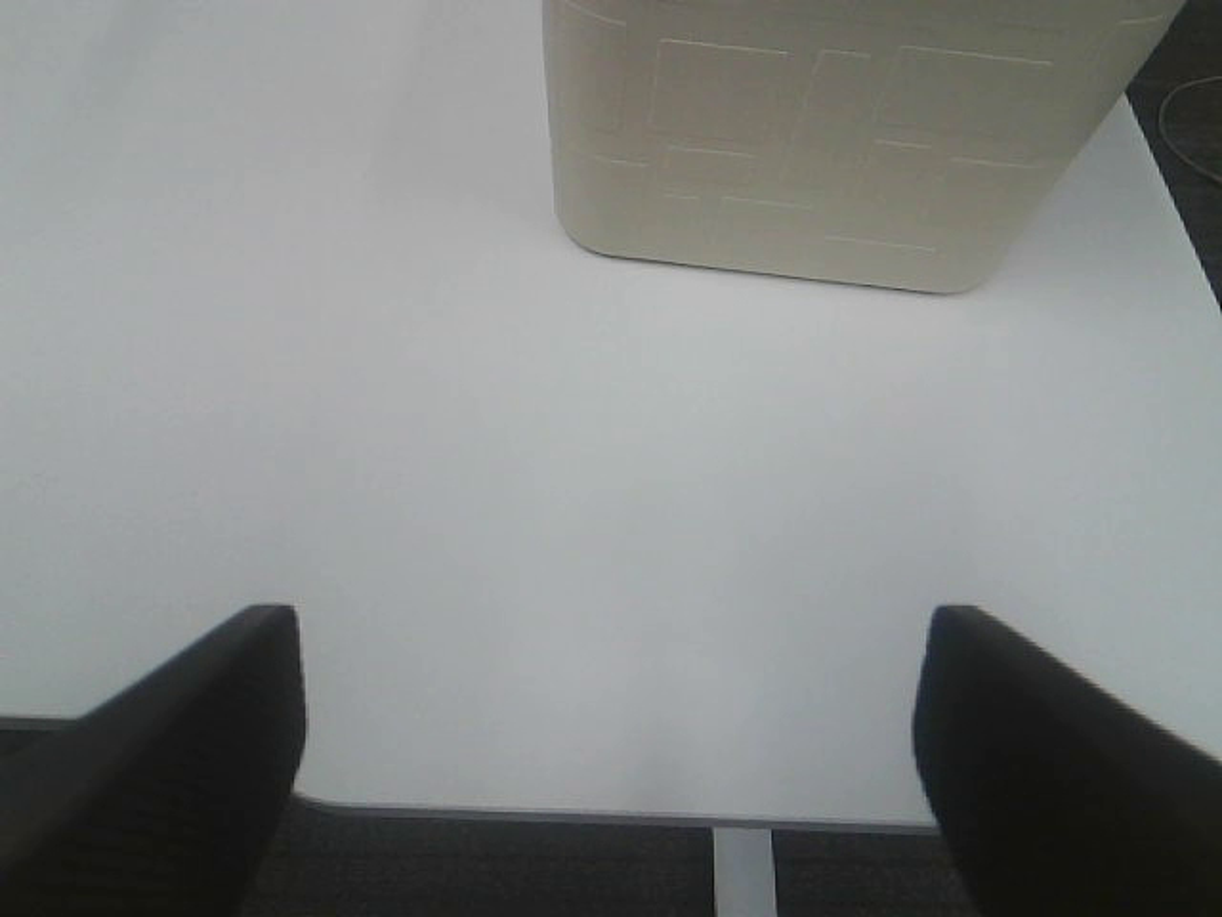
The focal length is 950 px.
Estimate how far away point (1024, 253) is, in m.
0.487
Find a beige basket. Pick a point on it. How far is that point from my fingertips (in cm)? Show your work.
Where the fingertips would meet: pixel (612, 673), depth: about 12.0 cm
Beige basket: pixel (839, 134), depth: about 38.1 cm
Ahead = object depth - fingertip depth = 38.1 - 12.0 = 26.1 cm
Right of the fingertips: about 9.0 cm
Down from the fingertips: about -14.7 cm
Straight-line distance = sqrt(ahead^2 + right^2 + down^2) = sqrt(26.1^2 + 9.0^2 + (-14.7)^2) = 31.3 cm
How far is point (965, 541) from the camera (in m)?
0.387
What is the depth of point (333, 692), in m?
0.343
